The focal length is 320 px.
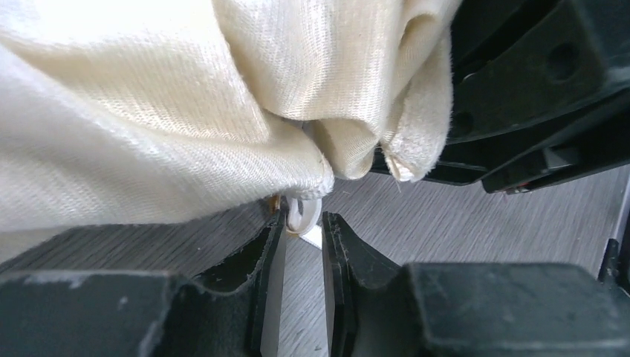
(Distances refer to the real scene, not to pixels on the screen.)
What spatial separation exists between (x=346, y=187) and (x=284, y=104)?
0.14 m

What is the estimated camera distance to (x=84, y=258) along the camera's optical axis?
0.506ft

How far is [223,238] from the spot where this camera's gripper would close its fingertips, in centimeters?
6.0

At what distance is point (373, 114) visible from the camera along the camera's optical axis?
0.08m

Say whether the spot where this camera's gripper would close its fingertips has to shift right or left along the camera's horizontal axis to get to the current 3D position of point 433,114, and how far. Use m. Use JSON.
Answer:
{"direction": "right", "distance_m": 0.040}

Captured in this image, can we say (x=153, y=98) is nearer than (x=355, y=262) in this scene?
Yes

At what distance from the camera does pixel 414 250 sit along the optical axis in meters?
0.22

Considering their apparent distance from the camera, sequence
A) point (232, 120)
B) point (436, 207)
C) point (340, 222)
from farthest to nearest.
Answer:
point (436, 207)
point (340, 222)
point (232, 120)

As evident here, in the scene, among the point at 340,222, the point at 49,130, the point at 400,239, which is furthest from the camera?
the point at 400,239

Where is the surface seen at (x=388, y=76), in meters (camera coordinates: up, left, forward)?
(0.026, -0.018, 0.080)

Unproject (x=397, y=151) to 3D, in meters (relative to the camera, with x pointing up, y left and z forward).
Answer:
(0.009, -0.027, 0.103)

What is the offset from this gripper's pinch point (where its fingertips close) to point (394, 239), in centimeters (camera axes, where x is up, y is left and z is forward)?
(-2.3, -5.8, 7.2)

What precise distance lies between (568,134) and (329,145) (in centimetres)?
7.2

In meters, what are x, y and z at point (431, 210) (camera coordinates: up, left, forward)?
(-0.023, -0.087, 0.240)

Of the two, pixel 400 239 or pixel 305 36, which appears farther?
pixel 400 239

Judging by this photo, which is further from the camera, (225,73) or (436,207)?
(436,207)

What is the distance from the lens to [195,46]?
5.9 centimetres

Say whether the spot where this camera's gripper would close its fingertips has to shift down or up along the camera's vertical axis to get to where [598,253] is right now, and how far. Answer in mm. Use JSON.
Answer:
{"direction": "down", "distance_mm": 51}

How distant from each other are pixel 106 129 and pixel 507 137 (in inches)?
4.59

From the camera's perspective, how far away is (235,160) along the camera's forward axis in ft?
0.24

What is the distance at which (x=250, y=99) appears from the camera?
0.07 meters

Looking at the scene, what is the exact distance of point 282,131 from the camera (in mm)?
92

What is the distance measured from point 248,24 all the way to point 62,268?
0.15m

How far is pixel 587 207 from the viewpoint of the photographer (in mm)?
310

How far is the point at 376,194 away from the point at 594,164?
0.441 ft

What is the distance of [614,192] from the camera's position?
33.6 centimetres

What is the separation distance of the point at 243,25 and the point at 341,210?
0.16 metres
